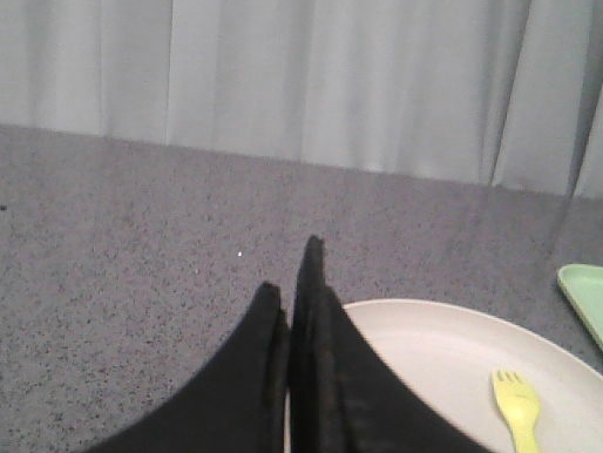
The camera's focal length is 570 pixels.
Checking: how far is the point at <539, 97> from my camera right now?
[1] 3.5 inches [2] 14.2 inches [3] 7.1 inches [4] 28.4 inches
4
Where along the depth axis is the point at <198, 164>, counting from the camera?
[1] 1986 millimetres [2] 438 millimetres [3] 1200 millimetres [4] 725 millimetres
4
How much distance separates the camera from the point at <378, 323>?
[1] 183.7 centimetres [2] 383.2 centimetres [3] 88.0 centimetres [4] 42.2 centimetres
4
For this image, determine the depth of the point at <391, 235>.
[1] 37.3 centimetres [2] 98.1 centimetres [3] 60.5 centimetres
3
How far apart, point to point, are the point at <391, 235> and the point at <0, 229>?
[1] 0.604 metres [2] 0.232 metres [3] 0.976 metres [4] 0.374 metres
4
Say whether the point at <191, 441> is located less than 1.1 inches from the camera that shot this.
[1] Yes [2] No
2
